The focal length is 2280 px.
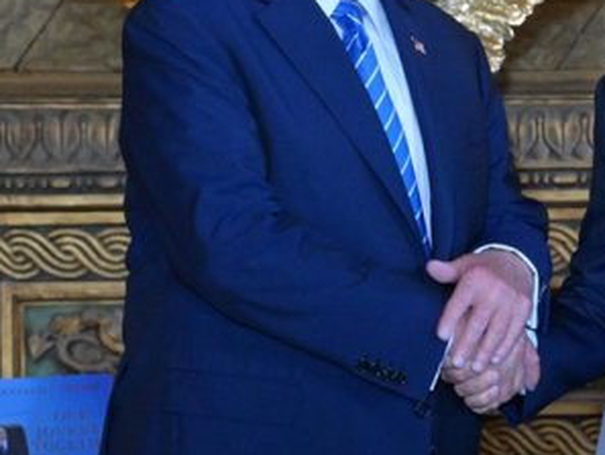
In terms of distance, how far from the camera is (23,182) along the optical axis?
15.5ft

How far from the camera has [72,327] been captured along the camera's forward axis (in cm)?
477

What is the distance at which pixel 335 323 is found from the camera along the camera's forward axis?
2818 millimetres

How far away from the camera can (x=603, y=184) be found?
3162 mm

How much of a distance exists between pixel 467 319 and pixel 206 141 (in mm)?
398

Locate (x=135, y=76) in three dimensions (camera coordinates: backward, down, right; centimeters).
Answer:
(-300, -20, -22)

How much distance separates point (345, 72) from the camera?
296 centimetres

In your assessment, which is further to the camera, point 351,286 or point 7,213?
point 7,213

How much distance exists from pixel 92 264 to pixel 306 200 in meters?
1.88

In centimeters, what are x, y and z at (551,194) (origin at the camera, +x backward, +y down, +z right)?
(-471, -7, 52)

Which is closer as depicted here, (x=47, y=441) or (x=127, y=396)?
(x=127, y=396)

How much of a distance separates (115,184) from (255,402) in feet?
6.12

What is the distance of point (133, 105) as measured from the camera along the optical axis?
3003 millimetres

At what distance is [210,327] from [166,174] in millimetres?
202

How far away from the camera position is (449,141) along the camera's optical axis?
3064mm

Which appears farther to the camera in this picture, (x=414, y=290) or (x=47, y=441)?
(x=47, y=441)

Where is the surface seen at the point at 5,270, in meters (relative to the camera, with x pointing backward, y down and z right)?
(-4.78, 0.09, -0.61)

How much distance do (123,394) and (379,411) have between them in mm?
342

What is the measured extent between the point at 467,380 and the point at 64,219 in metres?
1.96

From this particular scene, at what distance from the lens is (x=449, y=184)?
9.96ft

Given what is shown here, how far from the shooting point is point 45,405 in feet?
13.5
